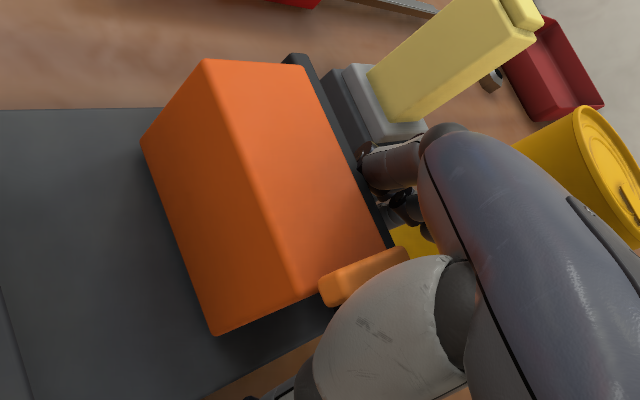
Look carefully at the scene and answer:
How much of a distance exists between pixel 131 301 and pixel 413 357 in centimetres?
8.6

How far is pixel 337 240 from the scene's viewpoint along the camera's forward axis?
13.4cm

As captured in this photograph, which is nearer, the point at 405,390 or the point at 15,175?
the point at 405,390

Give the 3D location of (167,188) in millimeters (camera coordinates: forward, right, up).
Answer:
(152, -48, 4)

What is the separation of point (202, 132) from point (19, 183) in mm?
53

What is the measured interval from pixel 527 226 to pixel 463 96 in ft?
1.334

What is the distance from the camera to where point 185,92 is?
137 millimetres

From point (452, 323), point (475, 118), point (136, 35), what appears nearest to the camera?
point (452, 323)

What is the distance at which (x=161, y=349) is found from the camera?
0.463 ft

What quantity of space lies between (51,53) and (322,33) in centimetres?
19.7

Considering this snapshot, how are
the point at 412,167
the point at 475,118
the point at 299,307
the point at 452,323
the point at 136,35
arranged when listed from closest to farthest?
1. the point at 452,323
2. the point at 412,167
3. the point at 299,307
4. the point at 136,35
5. the point at 475,118

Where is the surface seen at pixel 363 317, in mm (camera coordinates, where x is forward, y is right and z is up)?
(104, 9, -25)

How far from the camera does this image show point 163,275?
0.495ft

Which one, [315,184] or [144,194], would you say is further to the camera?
[144,194]

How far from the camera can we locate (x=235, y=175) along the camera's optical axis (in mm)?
128

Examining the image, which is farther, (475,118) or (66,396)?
(475,118)

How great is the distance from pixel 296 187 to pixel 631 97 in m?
5.293

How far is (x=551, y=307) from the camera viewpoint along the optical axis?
79 millimetres

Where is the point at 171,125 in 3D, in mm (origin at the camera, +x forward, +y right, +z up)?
(145, -45, 22)

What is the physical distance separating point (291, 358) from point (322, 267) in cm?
11.2

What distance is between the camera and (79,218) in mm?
142

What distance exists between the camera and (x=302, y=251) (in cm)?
12.4

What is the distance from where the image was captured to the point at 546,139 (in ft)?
0.733
